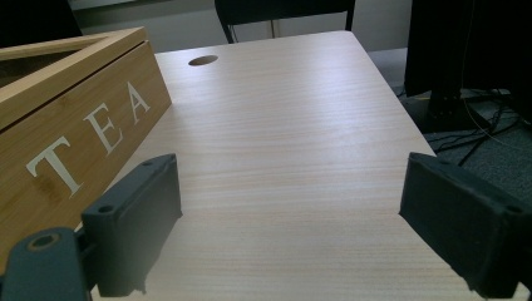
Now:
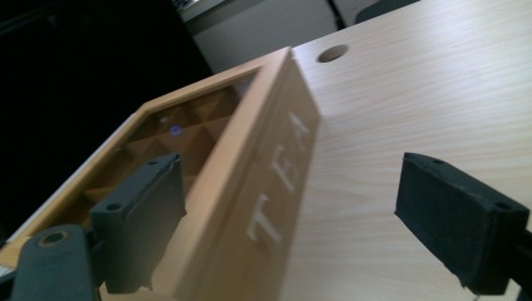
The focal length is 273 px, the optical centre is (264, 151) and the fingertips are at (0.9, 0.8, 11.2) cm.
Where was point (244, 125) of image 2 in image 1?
[59, 68]
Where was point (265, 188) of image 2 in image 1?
[69, 134]
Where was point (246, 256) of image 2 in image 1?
[15, 186]
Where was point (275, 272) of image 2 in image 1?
[60, 220]
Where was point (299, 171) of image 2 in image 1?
[125, 137]
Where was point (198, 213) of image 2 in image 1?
out of view
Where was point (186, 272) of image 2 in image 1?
out of view
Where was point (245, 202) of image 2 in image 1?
[31, 132]
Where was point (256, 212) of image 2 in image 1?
[48, 151]
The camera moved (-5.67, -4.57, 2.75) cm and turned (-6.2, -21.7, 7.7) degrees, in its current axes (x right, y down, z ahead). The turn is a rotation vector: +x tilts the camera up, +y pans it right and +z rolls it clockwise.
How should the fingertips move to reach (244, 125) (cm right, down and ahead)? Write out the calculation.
In image 1: (59, 68)
Lens distortion: small
With the camera's turn undone = (59, 68) rotated by (6.2, 21.7, -7.7) degrees = (177, 71)
Shift in x = 177 - 244 = -67 px
Pixels from centre = 177 - 264 = -87 px
Depth = (focal length * move right - pixels from centre * move ahead) / shift = (273 * (-5.67) - (-87) * 2.75) / (-67) = (-1547.91 - (-239.25)) / (-67) = -1308.66 / (-67) = 19.5 cm
Right of the camera = (x - centre x) * depth / focal length = (244 - 264) * 19.5 / 273 = -1.4 cm
Down from the camera = (y - centre y) * depth / focal length = (125 - 151) * 19.5 / 273 = -1.9 cm
Offset = (right, down, depth) - fingertips = (-1.4, -1.9, 19.5) - (0.9, 0.8, 11.2) = (-2.3, -2.7, 8.3) cm
Would closing now pinch that exact spot? no
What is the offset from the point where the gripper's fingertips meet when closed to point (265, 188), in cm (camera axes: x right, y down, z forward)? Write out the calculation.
In image 1: (69, 134)
Lens distortion: small
With the camera's turn undone = (69, 134) rotated by (6.2, 21.7, -7.7) degrees = (194, 125)
Shift in x = 194 - 265 = -71 px
Pixels from centre = 194 - 264 = -70 px
Depth = (focal length * move right - pixels from centre * move ahead) / shift = (273 * (-5.67) - (-70) * 2.75) / (-71) = (-1547.91 - (-192.5)) / (-71) = -1355.41 / (-71) = 19.1 cm
Right of the camera = (x - centre x) * depth / focal length = (265 - 264) * 19.1 / 273 = 0.1 cm
Down from the camera = (y - centre y) * depth / focal length = (188 - 151) * 19.1 / 273 = 2.6 cm
Offset = (right, down, depth) - fingertips = (0.1, 2.6, 19.1) - (0.9, 0.8, 11.2) = (-0.8, 1.8, 7.9) cm
Would closing now pinch that exact spot? no
